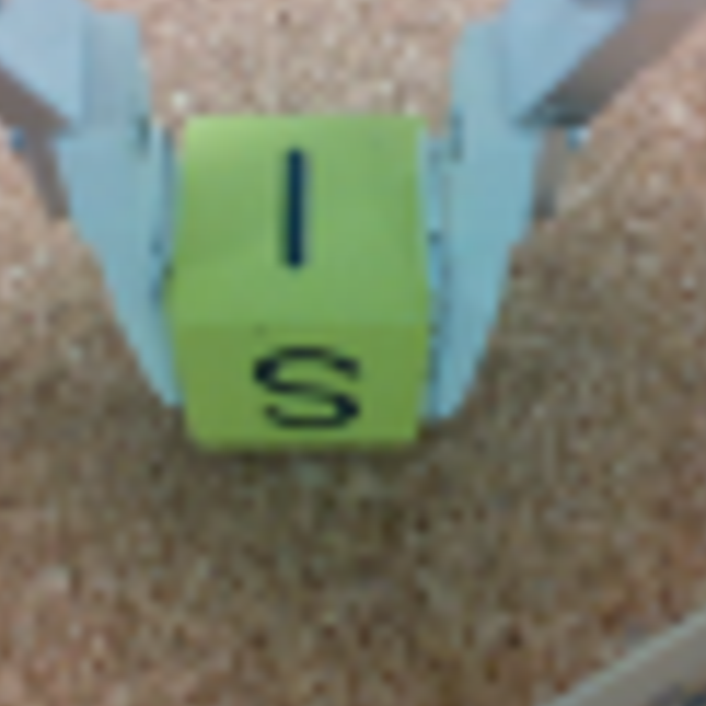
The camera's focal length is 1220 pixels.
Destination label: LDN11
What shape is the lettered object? It is shaped like a cube.
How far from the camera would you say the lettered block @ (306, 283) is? 16.3cm
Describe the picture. Two pale blue gripper fingers are on either side of a green block showing the letters I and S, above a speckled brown surface.
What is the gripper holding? The gripper has a green block with letters on it between its fingers.
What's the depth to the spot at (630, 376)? 18.9cm
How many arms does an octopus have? An octopus has eight arms.
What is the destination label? The destination label is LDN11.
